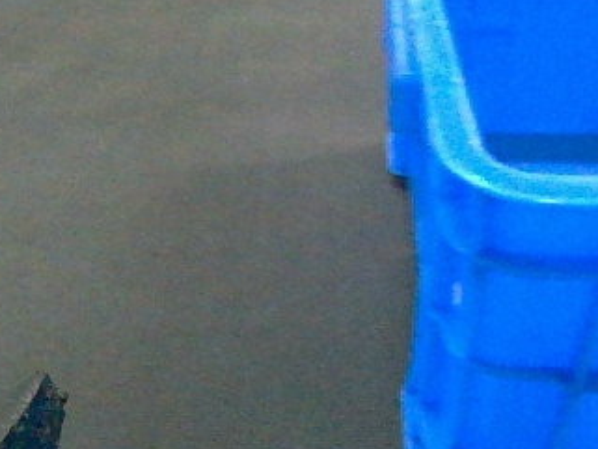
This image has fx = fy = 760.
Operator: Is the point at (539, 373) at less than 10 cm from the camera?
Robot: No.
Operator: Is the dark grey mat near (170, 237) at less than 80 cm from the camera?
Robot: Yes.
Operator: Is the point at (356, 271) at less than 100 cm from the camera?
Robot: Yes.
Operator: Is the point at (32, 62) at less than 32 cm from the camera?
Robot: No.
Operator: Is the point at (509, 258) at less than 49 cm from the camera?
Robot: Yes.
